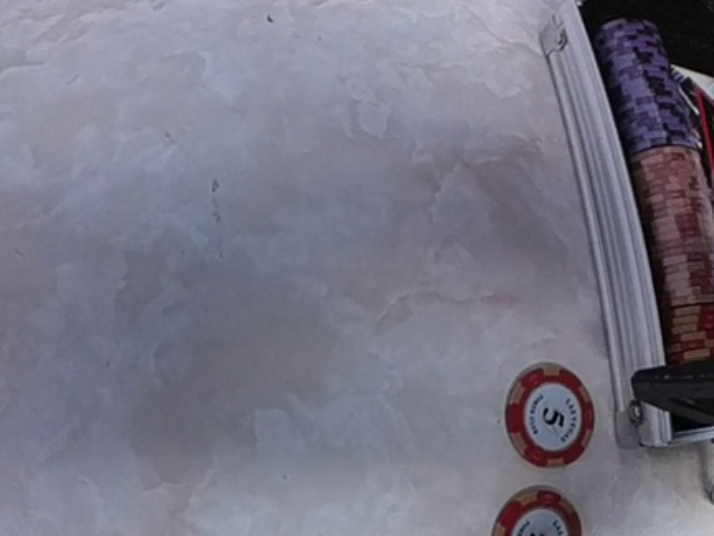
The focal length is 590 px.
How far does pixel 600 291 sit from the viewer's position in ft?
0.772

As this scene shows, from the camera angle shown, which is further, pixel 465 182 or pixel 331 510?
pixel 465 182

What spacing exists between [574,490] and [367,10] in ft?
0.745

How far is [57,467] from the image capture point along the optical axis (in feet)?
0.558

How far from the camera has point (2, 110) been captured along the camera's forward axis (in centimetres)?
20.3

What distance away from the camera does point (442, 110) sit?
0.247 metres

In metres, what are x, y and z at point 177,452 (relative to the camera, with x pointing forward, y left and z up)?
(0.181, 0.060, -0.061)

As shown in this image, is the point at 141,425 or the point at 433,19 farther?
the point at 433,19

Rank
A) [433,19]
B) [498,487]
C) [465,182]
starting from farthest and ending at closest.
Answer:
[433,19], [465,182], [498,487]

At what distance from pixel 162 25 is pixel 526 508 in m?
0.247

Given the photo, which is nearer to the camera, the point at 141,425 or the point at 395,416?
the point at 141,425

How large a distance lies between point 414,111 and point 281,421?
5.44 inches

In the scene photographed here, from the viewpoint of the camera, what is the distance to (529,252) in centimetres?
23.5

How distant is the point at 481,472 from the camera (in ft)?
0.665

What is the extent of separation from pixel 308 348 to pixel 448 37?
162 mm

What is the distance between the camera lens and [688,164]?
0.216 metres

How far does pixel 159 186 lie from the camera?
20.8cm

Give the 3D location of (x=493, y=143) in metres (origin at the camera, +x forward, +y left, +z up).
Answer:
(0.248, -0.060, 0.055)

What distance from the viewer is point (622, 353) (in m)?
0.220

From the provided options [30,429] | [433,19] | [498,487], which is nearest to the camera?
[30,429]

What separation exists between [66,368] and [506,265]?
17.1cm

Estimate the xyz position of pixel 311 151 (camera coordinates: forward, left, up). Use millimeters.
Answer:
(226, 18, 46)

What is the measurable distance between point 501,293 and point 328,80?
0.372ft
